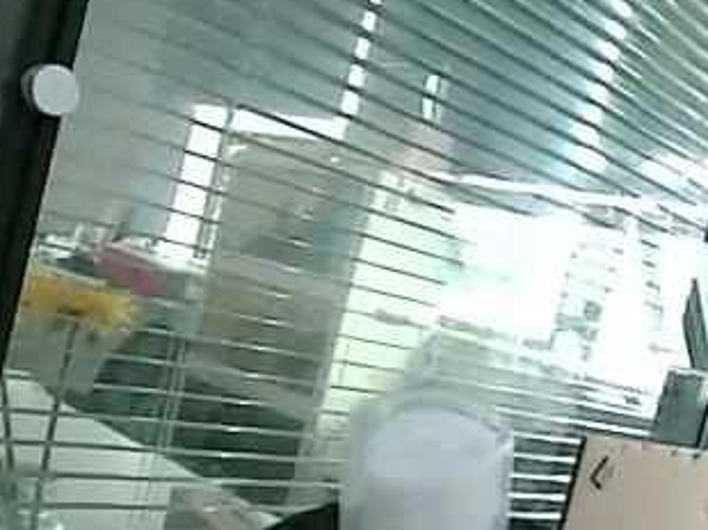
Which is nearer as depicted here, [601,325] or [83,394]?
[83,394]

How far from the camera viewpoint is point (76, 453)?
0.738 metres

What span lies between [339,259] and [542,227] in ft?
0.735

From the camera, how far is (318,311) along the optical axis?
83.8 cm

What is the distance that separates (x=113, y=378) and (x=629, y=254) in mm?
539

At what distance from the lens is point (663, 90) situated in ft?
3.353

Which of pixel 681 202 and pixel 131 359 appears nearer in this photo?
pixel 131 359

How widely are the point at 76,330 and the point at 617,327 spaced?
561 mm

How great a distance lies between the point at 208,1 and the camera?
0.735m

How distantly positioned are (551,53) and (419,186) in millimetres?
183

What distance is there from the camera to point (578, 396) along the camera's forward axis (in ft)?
3.373

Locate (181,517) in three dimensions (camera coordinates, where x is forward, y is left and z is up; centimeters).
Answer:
(79.9, 13.3, -19.5)

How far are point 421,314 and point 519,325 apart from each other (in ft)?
0.394

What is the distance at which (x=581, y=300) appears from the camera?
1.006 m

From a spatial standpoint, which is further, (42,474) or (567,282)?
(567,282)

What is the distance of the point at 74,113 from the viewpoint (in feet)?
2.269

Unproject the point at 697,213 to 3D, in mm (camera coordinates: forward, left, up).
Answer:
(1082, -367, 56)

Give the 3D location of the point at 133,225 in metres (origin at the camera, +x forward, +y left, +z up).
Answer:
(0.732, 0.149, 0.026)

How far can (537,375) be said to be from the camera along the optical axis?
0.990 meters

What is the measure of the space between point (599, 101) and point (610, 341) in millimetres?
245

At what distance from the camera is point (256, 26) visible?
2.486 feet
